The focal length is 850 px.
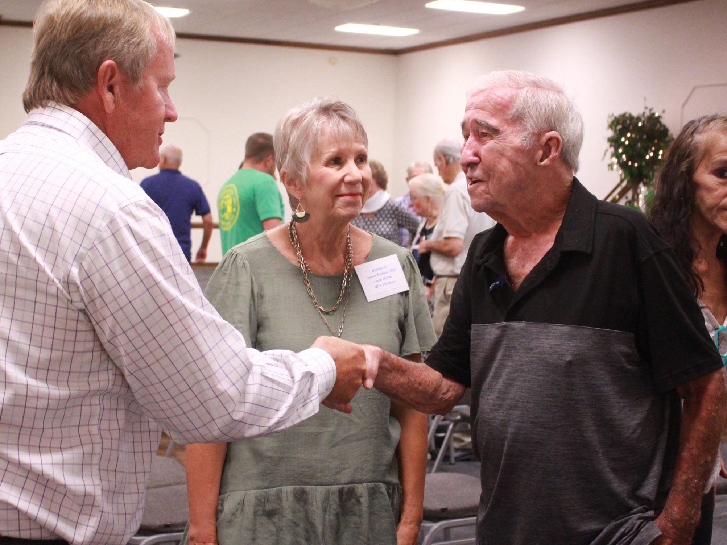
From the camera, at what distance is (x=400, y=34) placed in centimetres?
1347

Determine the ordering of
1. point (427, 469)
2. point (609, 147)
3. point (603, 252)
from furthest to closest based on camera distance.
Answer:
point (609, 147) → point (427, 469) → point (603, 252)

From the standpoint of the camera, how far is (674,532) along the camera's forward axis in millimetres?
1519

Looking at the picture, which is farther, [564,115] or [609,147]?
[609,147]

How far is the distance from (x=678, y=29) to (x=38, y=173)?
10.1m

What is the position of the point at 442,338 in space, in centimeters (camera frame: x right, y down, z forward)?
(17, 15, 186)

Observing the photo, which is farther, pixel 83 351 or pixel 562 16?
pixel 562 16

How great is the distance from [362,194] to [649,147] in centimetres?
836

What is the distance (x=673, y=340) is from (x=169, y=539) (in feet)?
6.23

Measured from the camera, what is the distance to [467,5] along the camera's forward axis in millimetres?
10894

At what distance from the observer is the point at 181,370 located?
127 centimetres

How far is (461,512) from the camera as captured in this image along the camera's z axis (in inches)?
119

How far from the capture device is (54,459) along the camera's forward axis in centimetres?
125

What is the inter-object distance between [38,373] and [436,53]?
544 inches

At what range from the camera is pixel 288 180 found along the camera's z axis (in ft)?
6.57

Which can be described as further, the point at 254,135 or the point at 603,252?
the point at 254,135

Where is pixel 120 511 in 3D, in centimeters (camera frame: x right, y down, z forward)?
(-38, 38, 134)

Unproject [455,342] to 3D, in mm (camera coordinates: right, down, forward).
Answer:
(201, 152, 1845)

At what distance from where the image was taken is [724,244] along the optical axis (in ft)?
6.78

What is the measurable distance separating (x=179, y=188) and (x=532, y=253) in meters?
5.99

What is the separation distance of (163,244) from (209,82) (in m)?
13.4

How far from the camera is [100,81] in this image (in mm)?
1360

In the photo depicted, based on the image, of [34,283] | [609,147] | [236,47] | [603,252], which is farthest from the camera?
[236,47]
